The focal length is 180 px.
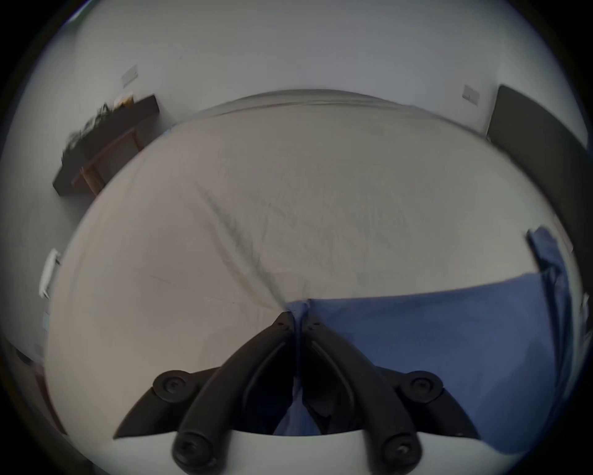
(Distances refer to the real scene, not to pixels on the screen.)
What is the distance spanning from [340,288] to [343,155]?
0.212 metres

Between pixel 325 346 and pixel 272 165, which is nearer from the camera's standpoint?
pixel 325 346

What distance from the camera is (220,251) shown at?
15.0cm

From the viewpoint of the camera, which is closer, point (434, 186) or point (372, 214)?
point (372, 214)

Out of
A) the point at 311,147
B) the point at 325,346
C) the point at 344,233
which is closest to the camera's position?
the point at 325,346

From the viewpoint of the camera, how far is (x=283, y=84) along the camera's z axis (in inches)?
26.73

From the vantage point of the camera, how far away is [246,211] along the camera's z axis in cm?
18.0

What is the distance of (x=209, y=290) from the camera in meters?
0.128

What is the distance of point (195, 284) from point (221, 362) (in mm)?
69

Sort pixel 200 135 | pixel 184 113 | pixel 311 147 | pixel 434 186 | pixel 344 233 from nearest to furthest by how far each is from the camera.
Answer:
pixel 344 233 < pixel 434 186 < pixel 311 147 < pixel 200 135 < pixel 184 113

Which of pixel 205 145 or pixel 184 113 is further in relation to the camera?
pixel 184 113

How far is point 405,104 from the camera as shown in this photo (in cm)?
68.3

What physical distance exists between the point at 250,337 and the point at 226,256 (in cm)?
7.3

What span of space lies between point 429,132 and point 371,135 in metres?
0.310

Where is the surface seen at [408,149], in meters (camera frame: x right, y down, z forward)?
(0.226, -0.180, 0.280)

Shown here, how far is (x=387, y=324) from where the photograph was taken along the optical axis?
0.107 meters

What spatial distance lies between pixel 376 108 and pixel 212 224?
0.740m

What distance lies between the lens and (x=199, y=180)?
0.752 feet

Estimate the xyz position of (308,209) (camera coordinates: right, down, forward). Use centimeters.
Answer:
(1.1, -2.9, 17.6)

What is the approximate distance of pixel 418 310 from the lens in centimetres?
10.8

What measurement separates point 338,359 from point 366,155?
28.3 centimetres

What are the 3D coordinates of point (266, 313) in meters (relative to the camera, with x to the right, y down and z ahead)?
(-0.022, 0.053, 0.116)

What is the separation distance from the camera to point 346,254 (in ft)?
0.468
